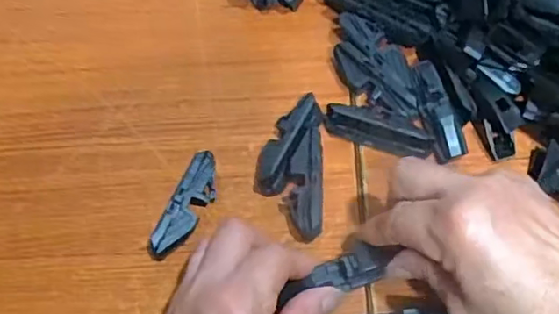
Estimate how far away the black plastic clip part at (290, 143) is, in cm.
38.2
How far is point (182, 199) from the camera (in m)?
0.354
